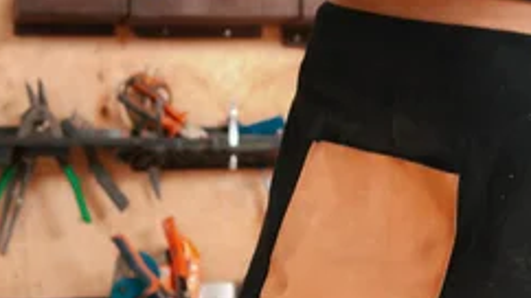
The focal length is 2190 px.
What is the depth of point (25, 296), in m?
2.47
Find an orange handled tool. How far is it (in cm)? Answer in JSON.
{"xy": [143, 272], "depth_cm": 240.1}
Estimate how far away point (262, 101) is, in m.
2.57
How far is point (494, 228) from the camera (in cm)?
134.9
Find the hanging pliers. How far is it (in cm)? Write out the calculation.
Pixel: (25, 167)
Edges: (5, 253), (42, 82)
Apparent size = √((42 - 5)² + (253 - 82)²) = 175 px
Real size ≈ 19.1 cm
Distance from the camera = focal length × real size / apparent size = 2190 × 19.1 / 175 = 239.0 cm
